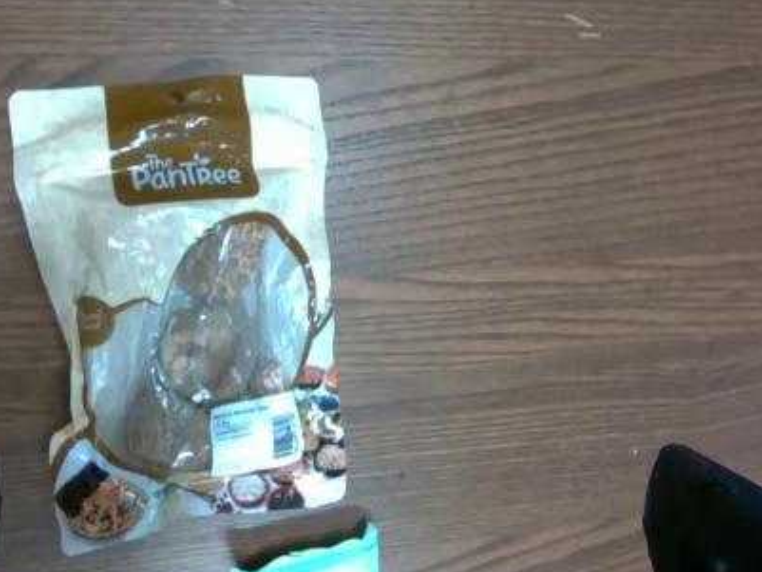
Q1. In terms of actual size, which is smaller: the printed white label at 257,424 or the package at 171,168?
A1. the printed white label

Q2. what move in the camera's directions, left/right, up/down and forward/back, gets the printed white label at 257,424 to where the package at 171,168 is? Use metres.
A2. left: 0.039 m / up: 0.128 m / back: 0.019 m

